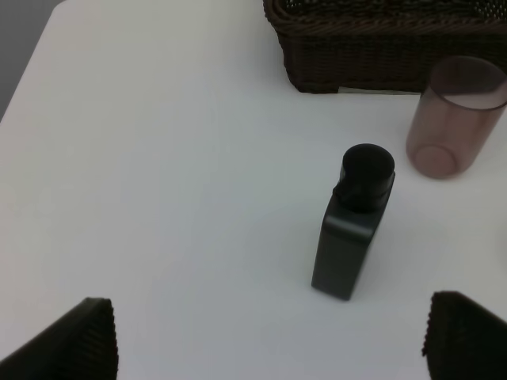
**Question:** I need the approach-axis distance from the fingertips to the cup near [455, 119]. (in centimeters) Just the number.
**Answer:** 26.8

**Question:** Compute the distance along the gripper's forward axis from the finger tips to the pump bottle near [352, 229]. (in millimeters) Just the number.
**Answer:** 162

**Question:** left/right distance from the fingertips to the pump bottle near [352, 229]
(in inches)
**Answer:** 2.2 right

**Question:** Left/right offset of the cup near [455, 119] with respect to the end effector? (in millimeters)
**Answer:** 153 right

